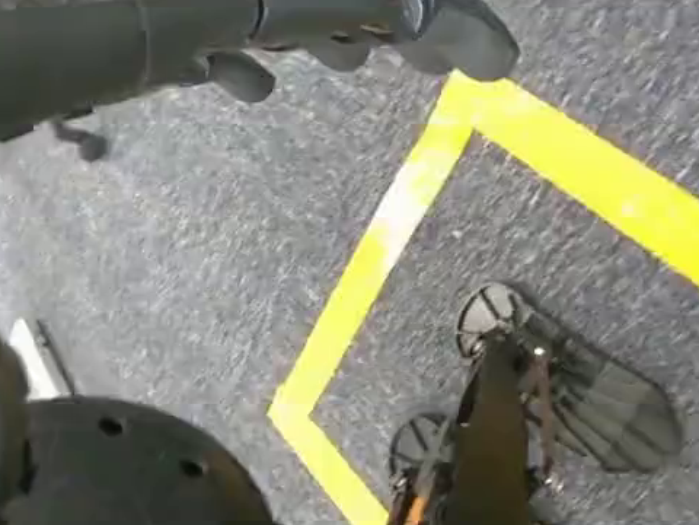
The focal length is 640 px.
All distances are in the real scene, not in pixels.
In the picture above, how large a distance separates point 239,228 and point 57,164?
600 millimetres

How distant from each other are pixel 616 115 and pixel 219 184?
582 mm

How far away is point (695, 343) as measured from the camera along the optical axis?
523mm

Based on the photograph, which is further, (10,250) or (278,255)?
(10,250)

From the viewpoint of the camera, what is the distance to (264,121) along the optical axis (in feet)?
2.891

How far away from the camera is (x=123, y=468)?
19.4 centimetres

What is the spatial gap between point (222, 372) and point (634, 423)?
61.1 cm

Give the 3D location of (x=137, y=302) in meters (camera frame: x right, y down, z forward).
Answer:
(-0.370, 0.070, 1.105)

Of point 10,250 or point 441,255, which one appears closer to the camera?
point 441,255

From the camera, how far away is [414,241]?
719 mm

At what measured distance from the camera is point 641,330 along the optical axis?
21.75 inches

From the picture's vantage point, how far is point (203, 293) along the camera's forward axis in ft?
3.244

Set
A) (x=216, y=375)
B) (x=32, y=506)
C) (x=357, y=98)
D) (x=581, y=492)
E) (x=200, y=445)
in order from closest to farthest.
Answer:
(x=32, y=506), (x=200, y=445), (x=581, y=492), (x=357, y=98), (x=216, y=375)

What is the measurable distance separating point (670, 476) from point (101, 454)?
506mm

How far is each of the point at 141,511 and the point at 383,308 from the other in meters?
0.578

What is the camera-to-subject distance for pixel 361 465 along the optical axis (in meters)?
0.787

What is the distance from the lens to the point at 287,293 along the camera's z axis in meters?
0.864

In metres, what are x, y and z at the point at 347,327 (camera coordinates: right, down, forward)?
(-0.003, 0.081, 0.793)

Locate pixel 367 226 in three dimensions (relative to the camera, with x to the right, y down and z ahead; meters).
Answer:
(0.022, -0.043, 0.765)

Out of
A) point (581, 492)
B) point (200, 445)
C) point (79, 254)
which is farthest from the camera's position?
point (79, 254)

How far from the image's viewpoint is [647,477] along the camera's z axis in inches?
21.70

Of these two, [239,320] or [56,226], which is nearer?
[239,320]

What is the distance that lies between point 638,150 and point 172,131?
0.725 meters
